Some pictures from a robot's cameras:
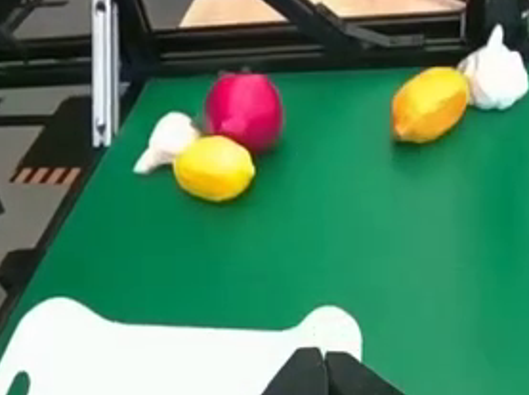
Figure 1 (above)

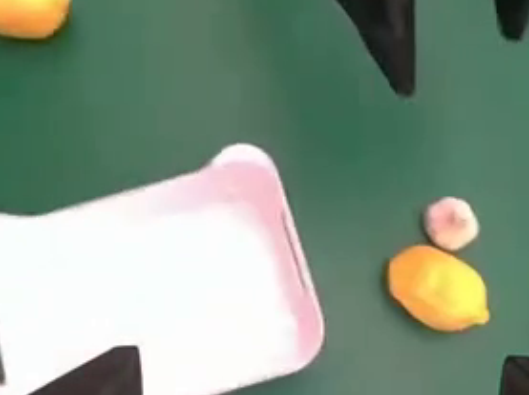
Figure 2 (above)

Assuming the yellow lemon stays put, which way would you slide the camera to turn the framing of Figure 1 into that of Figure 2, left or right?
left
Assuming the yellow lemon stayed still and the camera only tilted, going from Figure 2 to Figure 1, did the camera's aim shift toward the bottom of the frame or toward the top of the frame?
toward the bottom of the frame
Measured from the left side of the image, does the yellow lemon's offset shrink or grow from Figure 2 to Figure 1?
shrink
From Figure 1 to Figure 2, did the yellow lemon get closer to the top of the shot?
no
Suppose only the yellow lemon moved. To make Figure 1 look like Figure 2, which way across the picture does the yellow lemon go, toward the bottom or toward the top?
toward the bottom
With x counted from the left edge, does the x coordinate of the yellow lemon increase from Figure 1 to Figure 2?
yes
